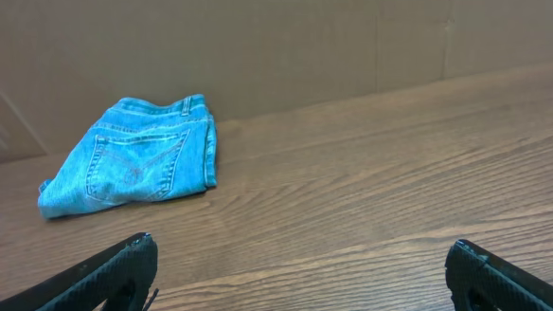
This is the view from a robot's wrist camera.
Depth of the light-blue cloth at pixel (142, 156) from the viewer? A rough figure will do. 451 mm
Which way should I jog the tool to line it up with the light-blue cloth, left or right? left
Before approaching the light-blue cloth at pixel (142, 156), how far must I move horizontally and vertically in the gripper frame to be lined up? left 239 mm, down 146 mm
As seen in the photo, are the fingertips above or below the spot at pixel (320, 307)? above
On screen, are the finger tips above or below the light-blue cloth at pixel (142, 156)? below
